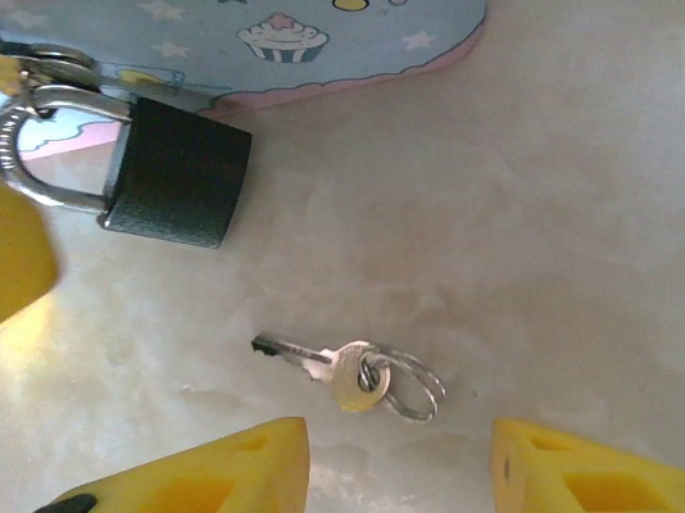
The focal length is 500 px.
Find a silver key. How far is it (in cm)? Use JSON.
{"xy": [350, 370], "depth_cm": 12.3}
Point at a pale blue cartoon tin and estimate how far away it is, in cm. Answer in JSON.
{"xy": [280, 16], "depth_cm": 8.8}
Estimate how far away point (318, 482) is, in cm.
12.5
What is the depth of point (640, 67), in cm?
10.3
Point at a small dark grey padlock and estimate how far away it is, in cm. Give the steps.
Position in the image: (171, 185)
Edges: (97, 214), (136, 99)
Apparent span = √((136 − 97)² + (214 − 99)²) = 121 px
Physical span ≈ 2.8 cm
Distance = focal length × physical span / apparent span = 500 × 2.8 / 121 = 11.6 cm
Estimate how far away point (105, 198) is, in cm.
11.5
